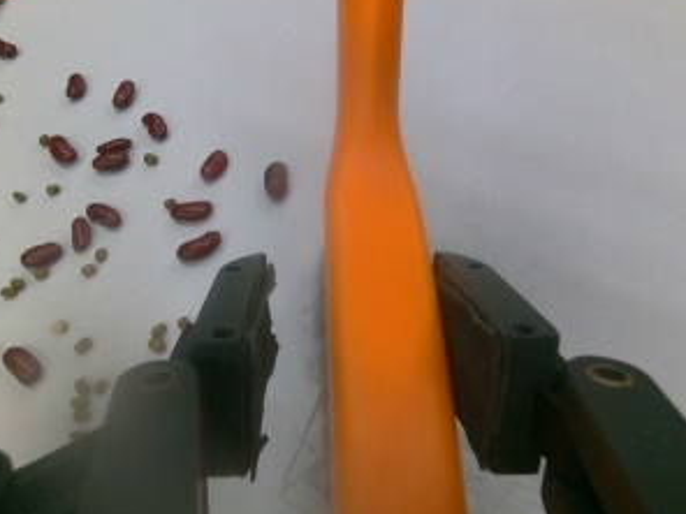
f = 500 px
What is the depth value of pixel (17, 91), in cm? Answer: 22.5 cm, roughly.
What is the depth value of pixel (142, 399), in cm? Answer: 6.6 cm, roughly.
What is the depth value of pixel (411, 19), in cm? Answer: 24.1 cm, roughly.
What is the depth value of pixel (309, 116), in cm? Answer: 21.3 cm, roughly.
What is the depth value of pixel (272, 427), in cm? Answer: 15.3 cm, roughly.
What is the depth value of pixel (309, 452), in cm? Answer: 14.9 cm, roughly.
